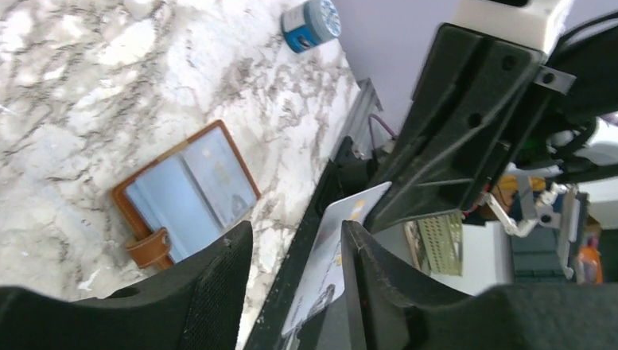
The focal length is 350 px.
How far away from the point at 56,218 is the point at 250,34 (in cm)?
32.6

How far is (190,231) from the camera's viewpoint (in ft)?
1.031

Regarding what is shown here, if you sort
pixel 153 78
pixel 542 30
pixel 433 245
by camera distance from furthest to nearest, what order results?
pixel 433 245 > pixel 153 78 > pixel 542 30

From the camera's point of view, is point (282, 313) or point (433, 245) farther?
point (433, 245)

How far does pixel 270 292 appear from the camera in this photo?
41.3cm

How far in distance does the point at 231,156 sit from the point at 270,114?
4.66 inches

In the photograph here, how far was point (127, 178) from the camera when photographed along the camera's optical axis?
0.287 meters

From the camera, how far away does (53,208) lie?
0.239 metres

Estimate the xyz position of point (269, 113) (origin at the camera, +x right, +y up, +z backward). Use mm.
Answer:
(-53, 83, -468)

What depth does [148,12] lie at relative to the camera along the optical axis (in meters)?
0.332

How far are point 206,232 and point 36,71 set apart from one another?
7.11 inches

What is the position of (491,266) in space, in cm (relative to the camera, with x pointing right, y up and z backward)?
(126.5, -63.8, -234.2)

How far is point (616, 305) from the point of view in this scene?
32 mm

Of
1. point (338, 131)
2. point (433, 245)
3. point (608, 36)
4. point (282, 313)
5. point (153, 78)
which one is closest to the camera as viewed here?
point (608, 36)

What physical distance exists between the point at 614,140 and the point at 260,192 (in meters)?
0.402

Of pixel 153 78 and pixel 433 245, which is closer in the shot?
pixel 153 78

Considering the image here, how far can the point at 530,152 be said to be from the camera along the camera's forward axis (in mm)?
298

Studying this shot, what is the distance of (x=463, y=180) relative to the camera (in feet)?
0.680

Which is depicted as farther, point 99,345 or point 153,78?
point 153,78

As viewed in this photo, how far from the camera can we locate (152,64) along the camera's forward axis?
326mm

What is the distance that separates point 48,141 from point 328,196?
38.5cm

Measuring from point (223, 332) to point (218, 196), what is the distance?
0.266 metres

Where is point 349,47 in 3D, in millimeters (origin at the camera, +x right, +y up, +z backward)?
(88, 277, -754)
